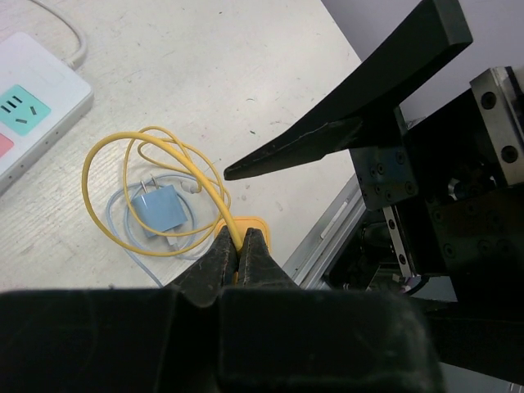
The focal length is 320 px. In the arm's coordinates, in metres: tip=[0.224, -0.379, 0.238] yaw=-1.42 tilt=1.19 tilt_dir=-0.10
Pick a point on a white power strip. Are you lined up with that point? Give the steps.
White power strip: at (44, 97)
Where the gripper would land if it went straight down: (143, 256)
Error right in the picture ≈ -0.104 m
Error up in the picture ≈ 0.134 m
Picture right, in the arm's axes = (cos(yaw), sin(yaw)) = (cos(-1.42), sin(-1.42)) = (0.150, -0.989)
Picture up, in the arm's axes = (-sin(yaw), cos(yaw)) = (0.989, 0.150)
Move = error right × picture right + error up × picture up = -0.104 × (0.150, -0.989) + 0.134 × (0.989, 0.150) = (0.117, 0.123) m
Goal = tip + move = (0.224, -0.379) + (0.117, 0.123) = (0.341, -0.256) m
Length of the move = √(0.117² + 0.123²) = 0.170 m
Lined up (within 0.02 m)? 0.170 ≥ 0.02, so no
